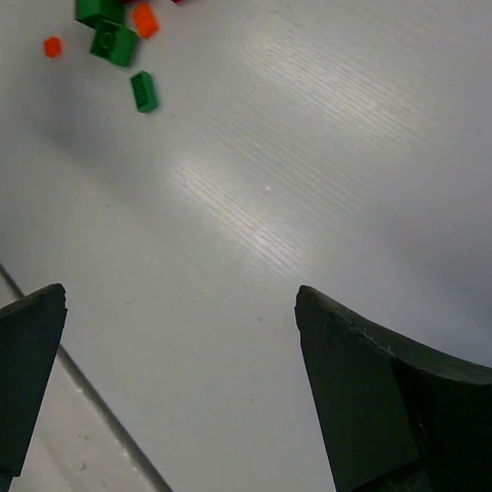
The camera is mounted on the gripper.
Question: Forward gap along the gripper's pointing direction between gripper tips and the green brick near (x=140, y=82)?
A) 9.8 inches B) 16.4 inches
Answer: A) 9.8 inches

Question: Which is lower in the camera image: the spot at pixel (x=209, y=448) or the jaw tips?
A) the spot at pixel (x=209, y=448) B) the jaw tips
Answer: A) the spot at pixel (x=209, y=448)

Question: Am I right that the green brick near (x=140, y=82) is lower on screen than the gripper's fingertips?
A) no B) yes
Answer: A) no

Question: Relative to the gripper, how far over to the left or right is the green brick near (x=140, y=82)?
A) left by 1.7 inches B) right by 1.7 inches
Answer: A) left by 1.7 inches

